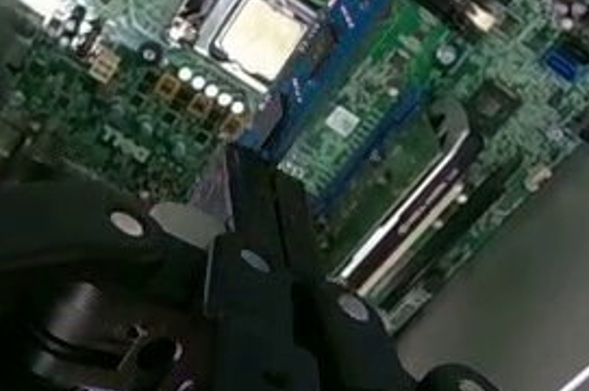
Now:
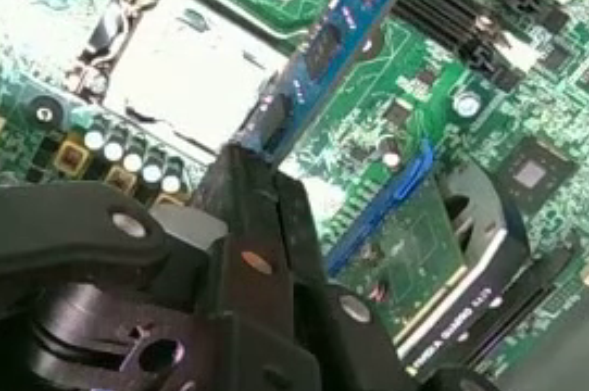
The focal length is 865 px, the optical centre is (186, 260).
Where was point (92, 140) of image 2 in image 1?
[183, 73]
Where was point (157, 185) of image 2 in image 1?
[227, 108]
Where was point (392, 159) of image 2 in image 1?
[394, 92]
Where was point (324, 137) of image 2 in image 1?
[347, 77]
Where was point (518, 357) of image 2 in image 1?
[479, 246]
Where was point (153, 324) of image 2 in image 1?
moved
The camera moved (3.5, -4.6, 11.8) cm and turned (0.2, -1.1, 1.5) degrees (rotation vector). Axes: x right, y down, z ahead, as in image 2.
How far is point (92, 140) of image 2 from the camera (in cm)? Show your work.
Match in image 1: (183, 73)
Lens distortion: small
Without the rotation = (183, 73) rotated by (-0.2, 1.1, -1.5) degrees = (195, 76)
Disparity in x = 195 - 92 = 103 px
Pixels from centre = 195 - 186 = 9 px
Depth = (focal length * move right - pixels from centre * move ahead) / disparity = (865 * 3.5 - 9 * 11.8) / 103 = (3027.5 - 106.2) / 103 = 2921.3 / 103 = 28.4 cm
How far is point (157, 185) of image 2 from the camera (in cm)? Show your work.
Match in image 1: (227, 108)
Lens distortion: small
Without the rotation = (227, 108) rotated by (-0.2, 1.1, -1.5) degrees = (240, 110)
Disparity in x = 240 - 157 = 83 px
Pixels from centre = 240 - 186 = 54 px
Depth = (focal length * move right - pixels from centre * move ahead) / disparity = (865 * 3.5 - 54 * 11.8) / 83 = (3027.5 - 637.2) / 83 = 2390.3 / 83 = 28.8 cm
